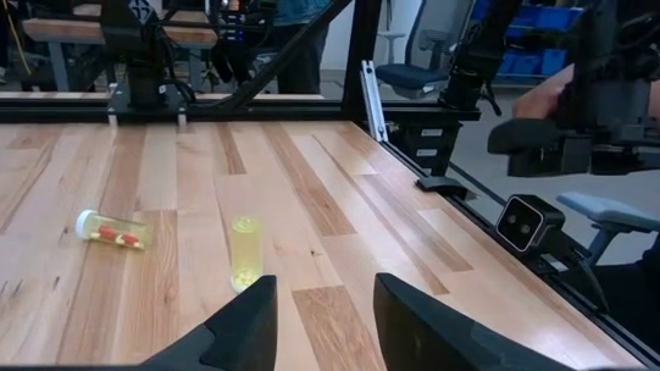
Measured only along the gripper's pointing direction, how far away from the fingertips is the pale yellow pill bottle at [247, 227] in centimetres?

17.3cm

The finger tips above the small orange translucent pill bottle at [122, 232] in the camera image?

No

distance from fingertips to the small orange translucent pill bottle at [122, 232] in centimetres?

29.5cm

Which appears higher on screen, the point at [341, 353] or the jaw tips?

The jaw tips

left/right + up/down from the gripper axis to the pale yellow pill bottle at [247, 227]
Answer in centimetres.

Left: 4.5cm; down: 4.6cm

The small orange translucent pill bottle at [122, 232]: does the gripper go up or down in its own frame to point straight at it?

Down

